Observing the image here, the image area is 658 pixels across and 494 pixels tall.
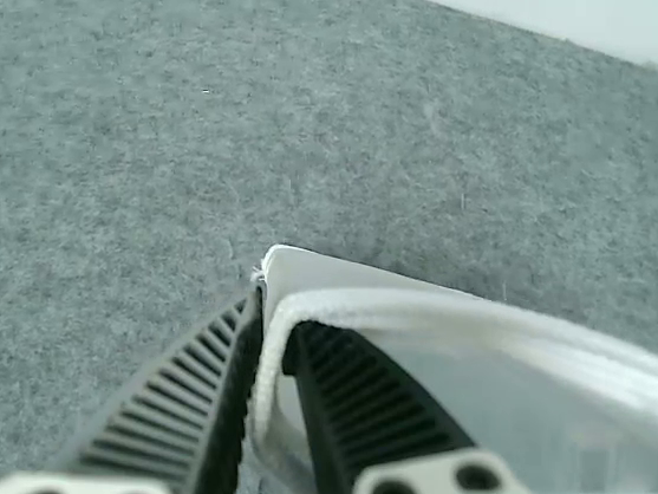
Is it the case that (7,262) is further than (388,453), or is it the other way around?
(7,262)

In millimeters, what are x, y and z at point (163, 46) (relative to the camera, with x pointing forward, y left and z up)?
(344, 107, 130)

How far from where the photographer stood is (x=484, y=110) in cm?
35.7

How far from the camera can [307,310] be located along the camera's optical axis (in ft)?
0.404

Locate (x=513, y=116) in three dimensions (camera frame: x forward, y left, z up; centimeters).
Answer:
(35.8, -12.3, 8.7)

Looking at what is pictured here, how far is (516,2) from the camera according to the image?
0.397 metres

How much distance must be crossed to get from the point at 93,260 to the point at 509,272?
0.229 metres

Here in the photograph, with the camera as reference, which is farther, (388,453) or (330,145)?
(330,145)

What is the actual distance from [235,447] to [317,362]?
0.89 inches

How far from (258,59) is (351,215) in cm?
12.6

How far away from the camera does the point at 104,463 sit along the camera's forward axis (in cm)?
8.1

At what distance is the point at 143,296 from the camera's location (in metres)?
0.276

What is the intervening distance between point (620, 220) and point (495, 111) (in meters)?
0.104

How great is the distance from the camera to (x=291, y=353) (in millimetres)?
120

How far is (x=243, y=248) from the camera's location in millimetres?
297

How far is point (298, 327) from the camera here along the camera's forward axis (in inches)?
4.74

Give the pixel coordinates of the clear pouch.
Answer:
(475,351)
